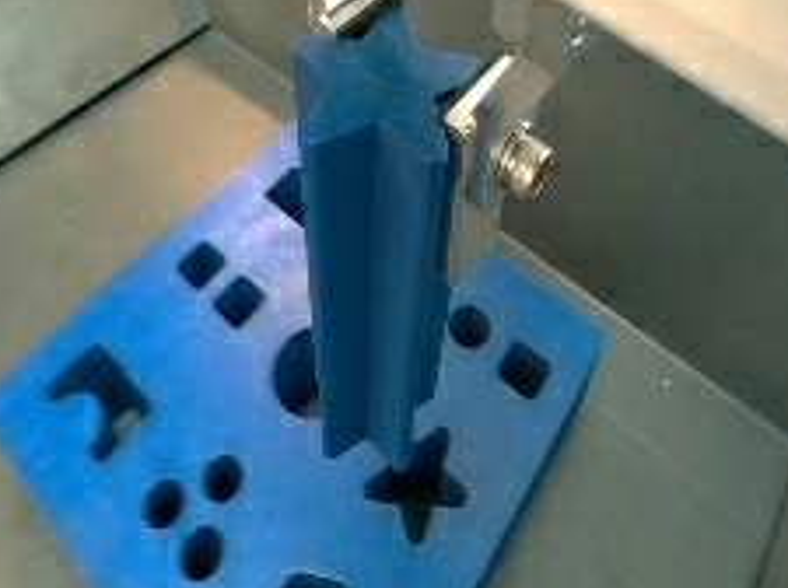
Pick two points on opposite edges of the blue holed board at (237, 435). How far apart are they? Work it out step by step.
Physical size ≈ 23.1 cm
Opposite edges: (65, 327), (477, 587)
Apparent size = sqrt((477 - 65)^2 + (587 - 327)^2) = 487 px
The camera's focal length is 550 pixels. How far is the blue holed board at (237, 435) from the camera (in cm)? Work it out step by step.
Depth = focal length * physical size / apparent size = 550 * 23.1 / 487 = 26.1 cm
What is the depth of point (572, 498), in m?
0.296
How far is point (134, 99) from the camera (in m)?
0.476
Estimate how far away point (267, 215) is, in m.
0.331
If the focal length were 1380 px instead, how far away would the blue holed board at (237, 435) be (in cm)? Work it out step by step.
Depth = focal length * physical size / apparent size = 1380 * 23.1 / 487 = 65.5 cm
